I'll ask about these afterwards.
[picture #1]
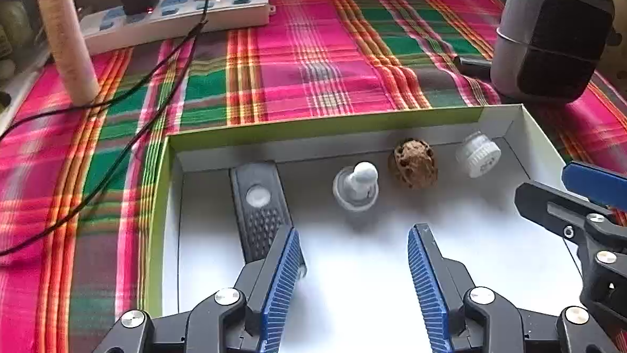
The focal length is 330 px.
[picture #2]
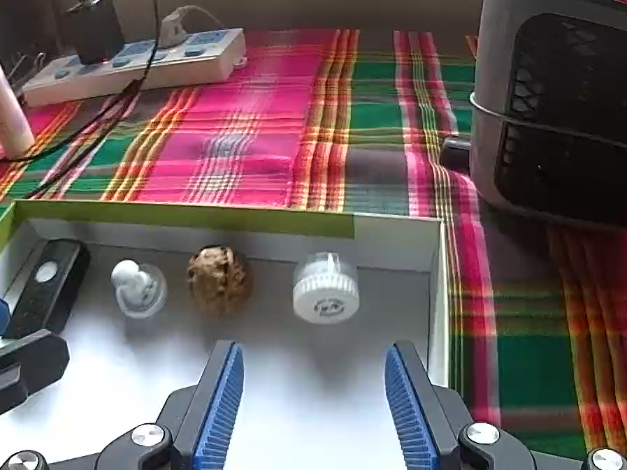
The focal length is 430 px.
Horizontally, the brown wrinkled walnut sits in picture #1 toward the right.
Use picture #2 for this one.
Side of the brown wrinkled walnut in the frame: left.
